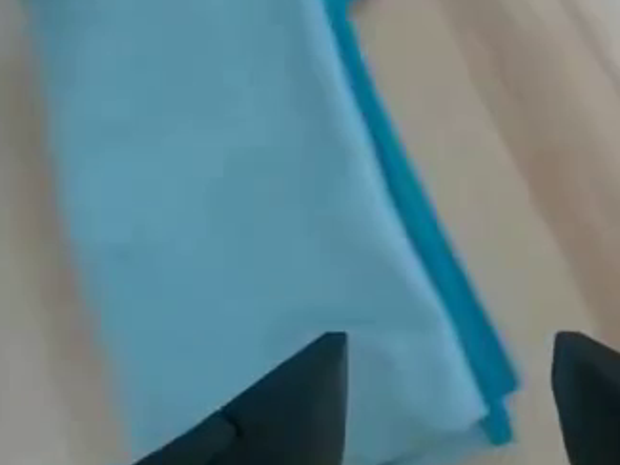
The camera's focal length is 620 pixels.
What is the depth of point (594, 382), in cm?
8.9
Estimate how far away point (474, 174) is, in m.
0.21
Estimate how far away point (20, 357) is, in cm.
17.4
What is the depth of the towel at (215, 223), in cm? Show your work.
Actual size: about 10.8 cm
Endpoints: (77, 266), (409, 163)
Apparent size = sqrt((409 - 77)^2 + (266 - 163)^2) = 348 px
Depth = focal length * actual size / apparent size = 620 * 10.8 / 348 = 19.2 cm
